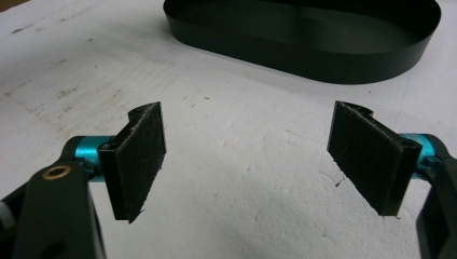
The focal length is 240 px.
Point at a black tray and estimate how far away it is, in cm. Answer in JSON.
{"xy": [302, 49], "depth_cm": 19.2}
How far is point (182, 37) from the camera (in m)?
0.269
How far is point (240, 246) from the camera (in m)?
0.125
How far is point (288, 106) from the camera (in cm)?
18.9
